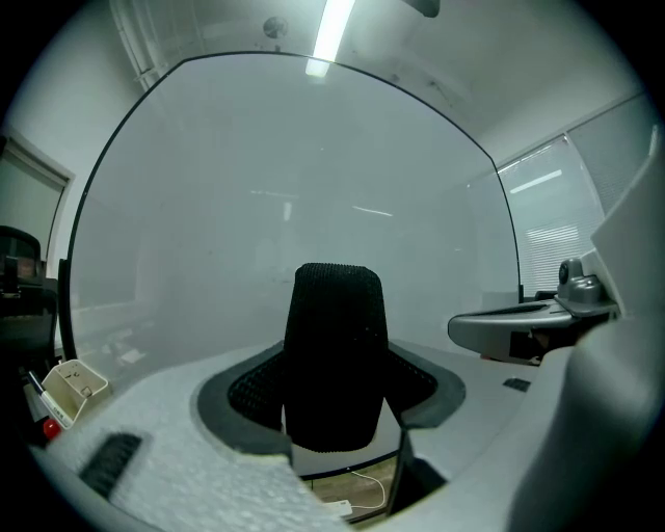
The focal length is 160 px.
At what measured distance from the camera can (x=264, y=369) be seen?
0.069 metres

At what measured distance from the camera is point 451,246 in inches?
9.08
